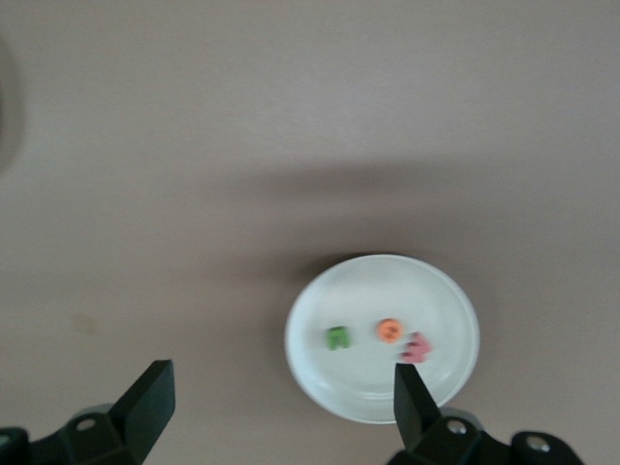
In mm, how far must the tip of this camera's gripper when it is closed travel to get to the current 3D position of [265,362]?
293

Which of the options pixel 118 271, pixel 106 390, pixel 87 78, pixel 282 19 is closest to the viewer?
pixel 282 19

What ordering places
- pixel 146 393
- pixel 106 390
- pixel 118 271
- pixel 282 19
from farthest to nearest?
pixel 106 390 → pixel 118 271 → pixel 282 19 → pixel 146 393

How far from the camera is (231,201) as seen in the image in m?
0.396

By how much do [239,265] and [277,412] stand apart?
0.190 metres

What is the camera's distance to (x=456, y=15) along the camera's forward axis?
13.27 inches

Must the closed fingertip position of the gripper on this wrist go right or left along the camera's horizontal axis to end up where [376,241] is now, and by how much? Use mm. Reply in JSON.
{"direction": "right", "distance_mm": 78}

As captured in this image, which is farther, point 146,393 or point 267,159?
point 267,159

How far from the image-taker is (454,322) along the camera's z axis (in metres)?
0.396

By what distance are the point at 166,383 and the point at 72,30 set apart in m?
0.388

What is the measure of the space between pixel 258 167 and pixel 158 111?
0.379 ft

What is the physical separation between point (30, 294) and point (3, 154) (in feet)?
0.537

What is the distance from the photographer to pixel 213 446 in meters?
0.473

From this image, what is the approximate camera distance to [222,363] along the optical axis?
444 millimetres

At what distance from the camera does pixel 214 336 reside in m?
0.436

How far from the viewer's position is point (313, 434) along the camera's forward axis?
0.456 m

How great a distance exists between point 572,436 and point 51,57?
69.5 cm

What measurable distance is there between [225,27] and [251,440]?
0.469m

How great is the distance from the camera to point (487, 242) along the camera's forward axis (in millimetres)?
384

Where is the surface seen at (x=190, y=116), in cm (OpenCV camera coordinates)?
(-12.4, -11.9, 37.8)

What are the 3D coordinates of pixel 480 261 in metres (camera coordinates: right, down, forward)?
(0.176, 0.028, 0.389)

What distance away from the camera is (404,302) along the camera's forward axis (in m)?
0.403

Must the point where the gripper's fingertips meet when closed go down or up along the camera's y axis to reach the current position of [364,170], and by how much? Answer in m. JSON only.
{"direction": "up", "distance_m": 0.124}

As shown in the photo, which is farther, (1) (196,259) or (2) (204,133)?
(1) (196,259)

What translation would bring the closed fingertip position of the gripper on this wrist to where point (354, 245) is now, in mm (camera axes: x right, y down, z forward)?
(55, -48, 233)

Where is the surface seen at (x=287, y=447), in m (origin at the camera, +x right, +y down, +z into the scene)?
(-0.031, 0.265, 0.464)
